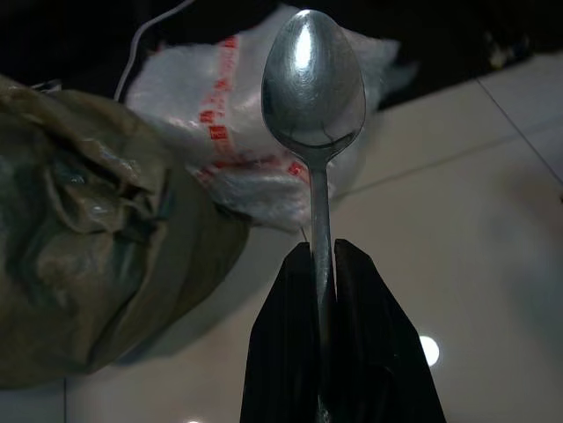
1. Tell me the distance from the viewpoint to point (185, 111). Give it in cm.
70.3 centimeters
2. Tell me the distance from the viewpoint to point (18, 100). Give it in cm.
50.6 centimeters
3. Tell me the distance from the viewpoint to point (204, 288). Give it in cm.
77.9 centimeters
